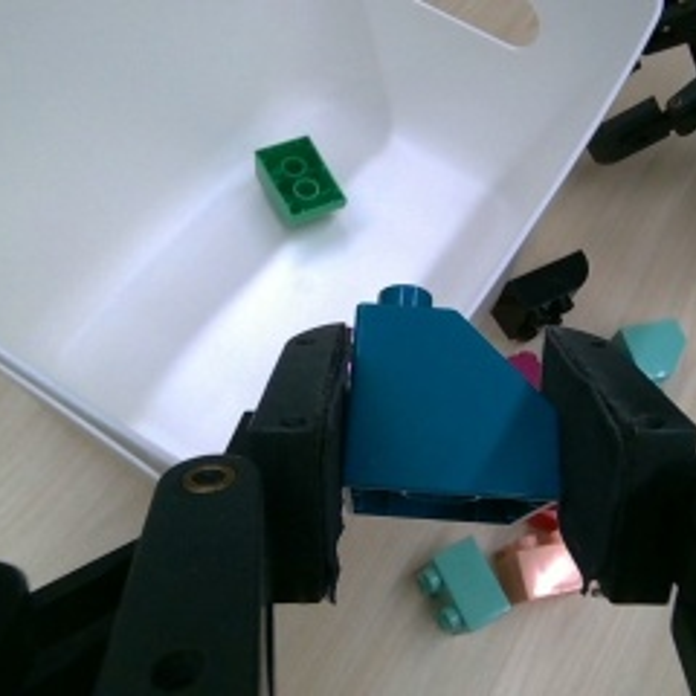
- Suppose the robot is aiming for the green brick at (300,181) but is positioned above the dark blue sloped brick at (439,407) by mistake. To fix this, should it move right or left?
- Left.
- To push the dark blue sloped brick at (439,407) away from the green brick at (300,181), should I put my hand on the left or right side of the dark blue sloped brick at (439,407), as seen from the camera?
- Left.
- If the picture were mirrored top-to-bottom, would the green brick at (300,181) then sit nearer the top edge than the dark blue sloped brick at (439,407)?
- No.
